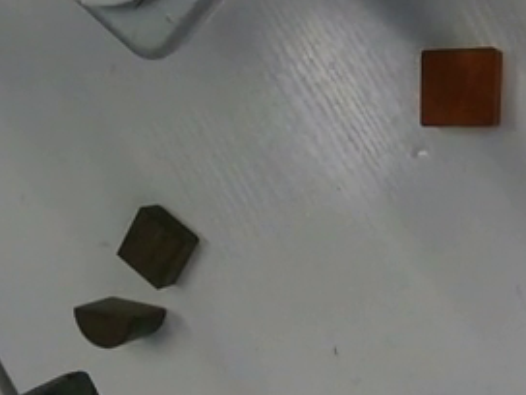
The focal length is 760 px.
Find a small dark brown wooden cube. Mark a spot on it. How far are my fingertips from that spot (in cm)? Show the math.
Where the fingertips would meet: at (309, 393), depth ≈ 14.9 cm
Small dark brown wooden cube: at (155, 244), depth ≈ 36.8 cm
Ahead = object depth - fingertip depth = 36.8 - 14.9 = 21.9 cm
Right of the fingertips ≈ -8.2 cm
Down from the fingertips ≈ -4.4 cm
Straight-line distance = sqrt(ahead^2 + right^2 + down^2) = sqrt(21.9^2 + (-8.2)^2 + (-4.4)^2) = 23.8 cm
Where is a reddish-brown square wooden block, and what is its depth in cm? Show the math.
Position in the image: (459, 86)
Opposite edges: (420, 87), (501, 87)
Size in the image = 501 - 420 = 81 px
Actual size ≈ 3.2 cm
Distance = focal length * actual size / size in the image = 760 * 3.2 / 81 = 30.0 cm
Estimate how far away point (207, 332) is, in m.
0.383
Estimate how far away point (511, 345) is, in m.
0.323
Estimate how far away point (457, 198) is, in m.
0.320
